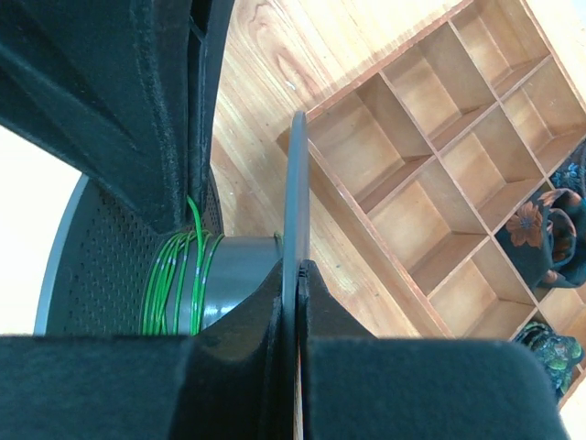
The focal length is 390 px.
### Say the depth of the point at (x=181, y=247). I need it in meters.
0.176 meters

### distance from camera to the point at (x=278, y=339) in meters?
0.088 meters

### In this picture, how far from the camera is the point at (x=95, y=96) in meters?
0.100 meters

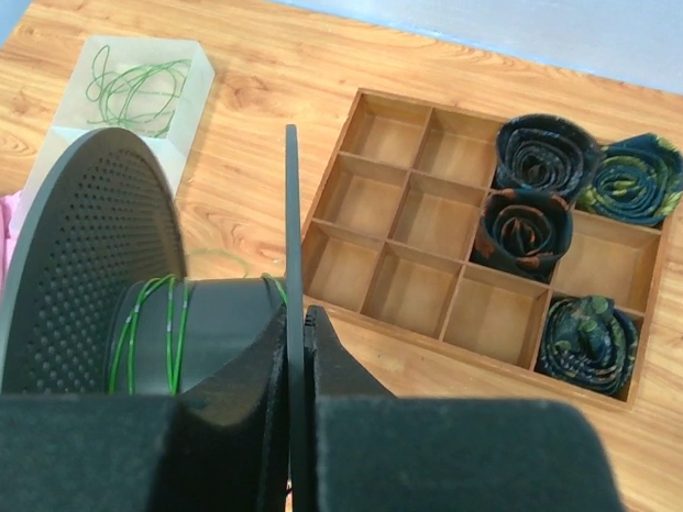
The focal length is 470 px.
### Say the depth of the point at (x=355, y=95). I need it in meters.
0.554 meters

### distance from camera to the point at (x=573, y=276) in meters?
0.503 meters

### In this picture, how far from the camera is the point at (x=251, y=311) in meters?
0.160 meters

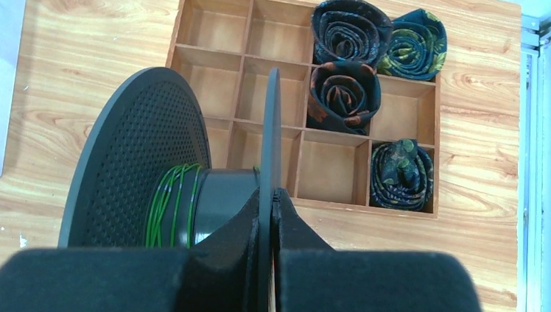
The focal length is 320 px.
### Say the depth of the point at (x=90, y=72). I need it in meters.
0.422 meters

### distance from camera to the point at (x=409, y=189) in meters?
0.363 meters

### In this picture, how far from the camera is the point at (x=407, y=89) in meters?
0.424 meters

